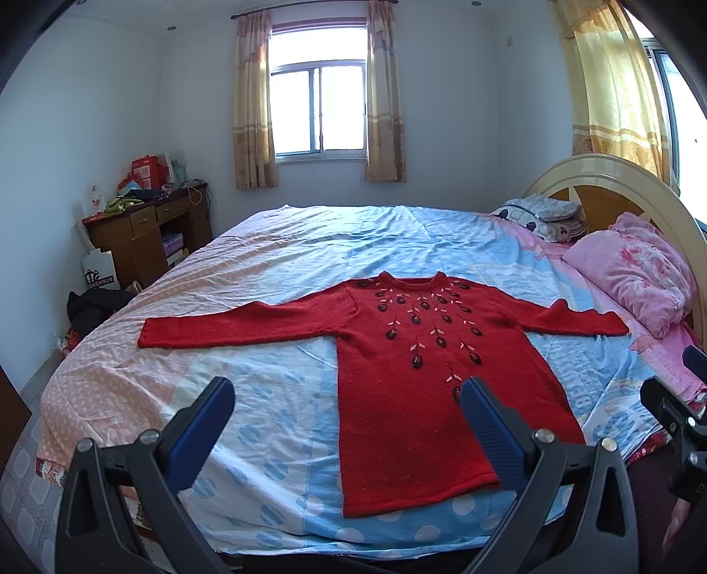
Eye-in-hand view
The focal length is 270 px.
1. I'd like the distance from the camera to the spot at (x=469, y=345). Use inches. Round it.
I'd estimate 16 inches.
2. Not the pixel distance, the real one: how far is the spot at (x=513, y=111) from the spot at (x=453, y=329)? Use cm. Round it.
The distance is about 225 centimeters.
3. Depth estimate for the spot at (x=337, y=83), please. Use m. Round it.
Around 1.80 meters.
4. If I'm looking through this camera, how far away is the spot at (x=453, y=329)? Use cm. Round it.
I'd estimate 45 centimeters.
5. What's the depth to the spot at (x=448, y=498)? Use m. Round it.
I'd estimate 0.21 meters.
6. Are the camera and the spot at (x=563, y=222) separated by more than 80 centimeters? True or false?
True
